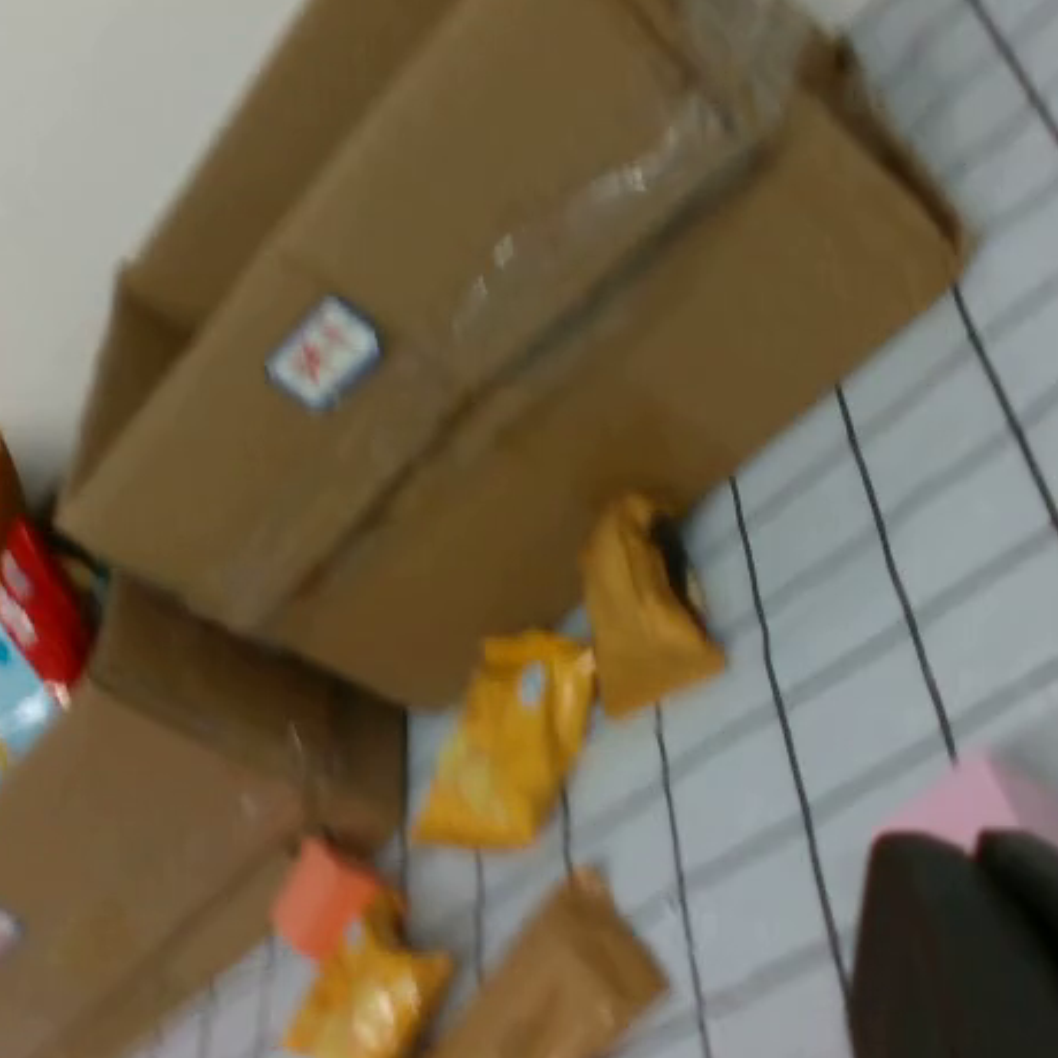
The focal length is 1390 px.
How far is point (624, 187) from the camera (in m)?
0.425
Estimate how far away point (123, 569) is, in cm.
53.1
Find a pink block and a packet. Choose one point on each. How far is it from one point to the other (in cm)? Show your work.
Pink block: at (980, 796), depth ~ 32.8 cm
Packet: at (511, 750), depth ~ 51.1 cm
Offset in the image plane ~ 9.7 cm
Depth offset = 51.1 - 32.8 = 18.3 cm
Total distance = sqrt(offset in the image plane**2 + depth offset**2) = sqrt(9.7**2 + 18.3**2) = 20.7 cm
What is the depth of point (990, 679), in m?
0.385
